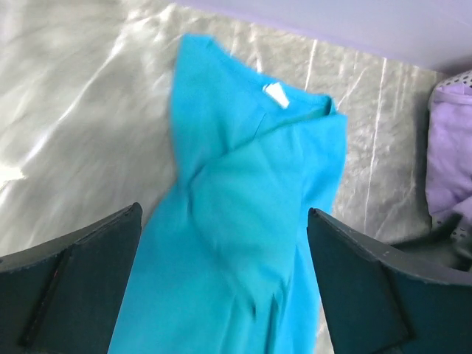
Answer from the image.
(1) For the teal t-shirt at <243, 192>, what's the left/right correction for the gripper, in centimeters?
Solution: right: 1.3
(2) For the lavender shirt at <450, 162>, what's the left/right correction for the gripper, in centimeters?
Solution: right: 32.5
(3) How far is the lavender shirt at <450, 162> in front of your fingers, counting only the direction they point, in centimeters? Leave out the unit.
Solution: 21.4
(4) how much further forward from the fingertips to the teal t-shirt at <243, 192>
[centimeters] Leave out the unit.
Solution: 7.9
